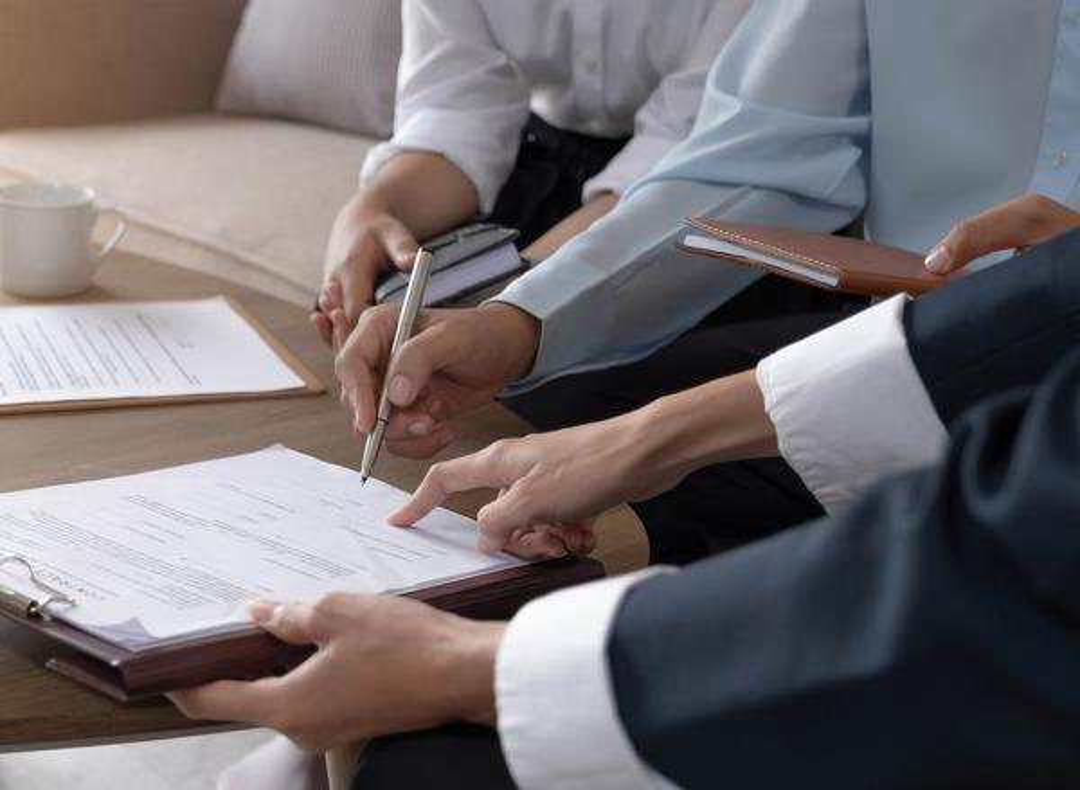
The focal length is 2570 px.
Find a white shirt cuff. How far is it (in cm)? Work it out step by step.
Pixel: (852, 405)
Endpoints: (843, 502), (859, 314)
Size in pixels = sqrt((859 - 843)^2 + (502 - 314)^2) = 189 px
True size ≈ 9.9 cm
Distance from the camera = focal length * true size / size in pixels = 2570 * 9.9 / 189 = 134.6 cm
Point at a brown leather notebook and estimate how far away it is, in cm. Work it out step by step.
Pixel: (812, 258)
Endpoints: (686, 236), (945, 279)
Size in pixels = sqrt((945 - 686)^2 + (279 - 236)^2) = 263 px
True size ≈ 15.3 cm
Distance from the camera = focal length * true size / size in pixels = 2570 * 15.3 / 263 = 149.5 cm
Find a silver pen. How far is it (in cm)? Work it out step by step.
Pixel: (398, 341)
Endpoints: (362, 481), (425, 251)
Size in pixels = sqrt((425 - 362)^2 + (481 - 251)^2) = 238 px
True size ≈ 14.5 cm
Distance from the camera = focal length * true size / size in pixels = 2570 * 14.5 / 238 = 156.6 cm
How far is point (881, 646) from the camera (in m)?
1.08
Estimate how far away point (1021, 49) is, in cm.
179.3
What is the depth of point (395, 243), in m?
1.84
